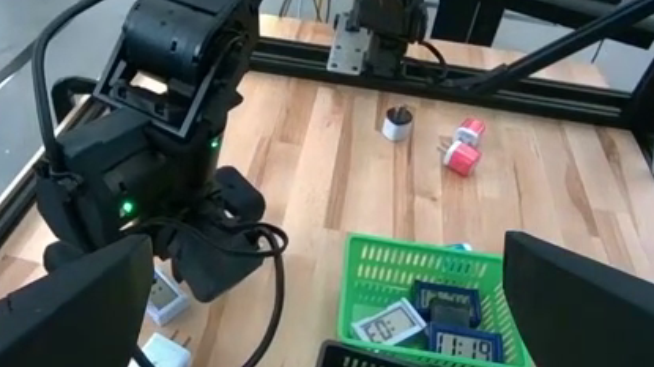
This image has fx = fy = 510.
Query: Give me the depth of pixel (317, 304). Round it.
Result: Approximately 19 in.
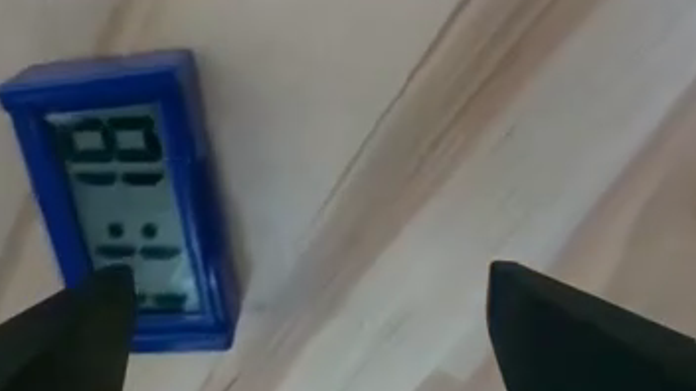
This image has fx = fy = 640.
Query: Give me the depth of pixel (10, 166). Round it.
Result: Approximately 5 in.
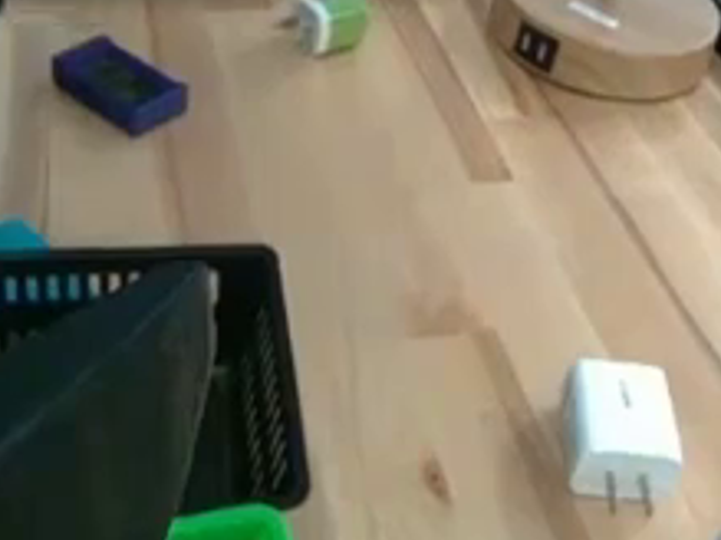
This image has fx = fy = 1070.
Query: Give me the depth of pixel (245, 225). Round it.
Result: Approximately 19 in.
